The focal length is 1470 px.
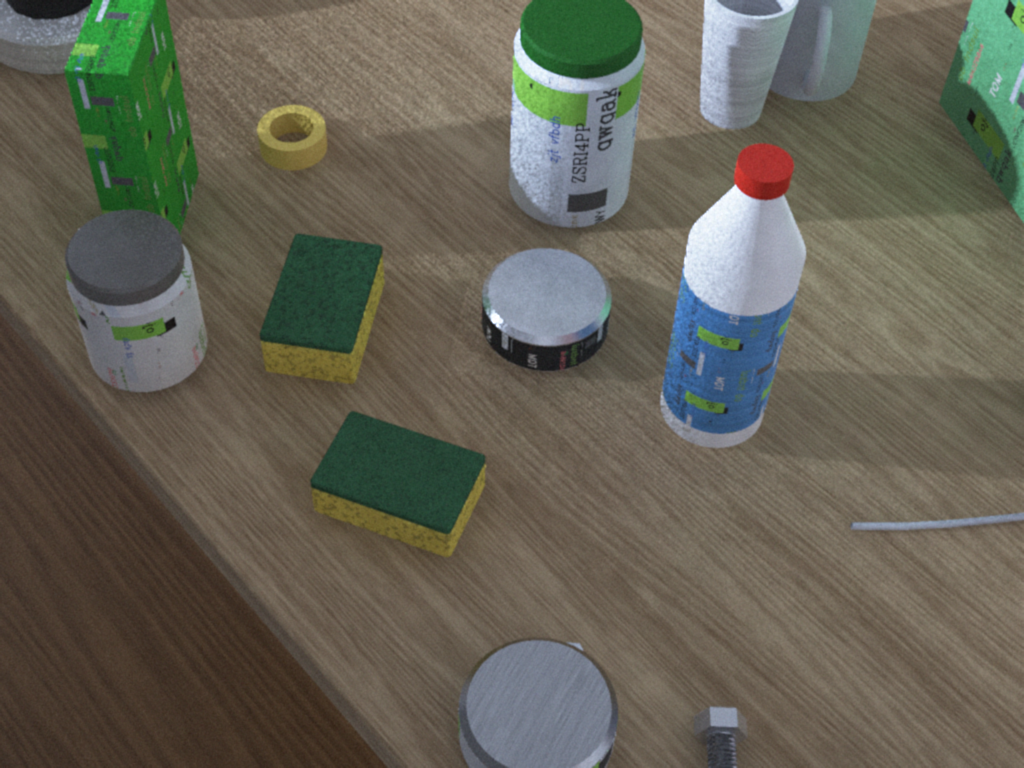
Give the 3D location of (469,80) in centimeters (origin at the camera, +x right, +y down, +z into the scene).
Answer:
(-3.3, -23.5, 114.1)

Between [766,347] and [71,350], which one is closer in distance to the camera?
[766,347]

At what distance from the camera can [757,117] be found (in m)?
1.118

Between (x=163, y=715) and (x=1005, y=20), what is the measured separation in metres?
1.196

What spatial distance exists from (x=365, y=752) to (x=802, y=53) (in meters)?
0.969

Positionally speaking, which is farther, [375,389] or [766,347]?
[375,389]

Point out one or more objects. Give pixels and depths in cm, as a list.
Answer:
- can (546,309): 95.2 cm
- bottle (734,305): 82.5 cm

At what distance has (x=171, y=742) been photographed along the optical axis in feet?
5.542

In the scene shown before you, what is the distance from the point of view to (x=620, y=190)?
3.392ft

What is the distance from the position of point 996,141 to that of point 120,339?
0.634m

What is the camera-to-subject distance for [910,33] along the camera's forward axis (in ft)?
3.910

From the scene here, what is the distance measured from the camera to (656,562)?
877 mm

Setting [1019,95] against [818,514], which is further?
[1019,95]

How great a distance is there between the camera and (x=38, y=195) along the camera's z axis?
3.450ft

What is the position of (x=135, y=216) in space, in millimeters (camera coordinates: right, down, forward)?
(-231, -103, 905)

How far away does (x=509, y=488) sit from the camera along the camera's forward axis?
35.72 inches

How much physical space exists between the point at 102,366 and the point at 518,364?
26.4 cm

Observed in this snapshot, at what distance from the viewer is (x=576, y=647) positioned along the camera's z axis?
806 millimetres
